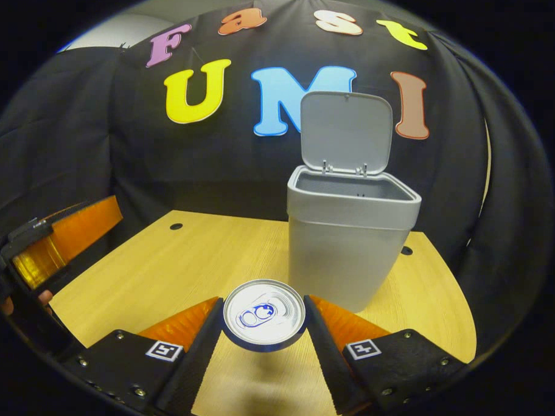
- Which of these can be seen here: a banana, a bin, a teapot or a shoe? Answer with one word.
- Bin
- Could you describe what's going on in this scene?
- A gripper with orange fingers is holding a drink can above a light tabletop, in front of a grey bin with its lid raised. Colorful letters hang on a dark fabric backdrop behind it. Part of another device with orange fingers shows at the left edge.
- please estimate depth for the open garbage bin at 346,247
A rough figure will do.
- 28 cm
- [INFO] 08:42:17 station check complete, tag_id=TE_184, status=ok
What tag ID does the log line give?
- TE_184
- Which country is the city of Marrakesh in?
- Marrakesh is in Morocco.
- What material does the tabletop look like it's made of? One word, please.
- Wood
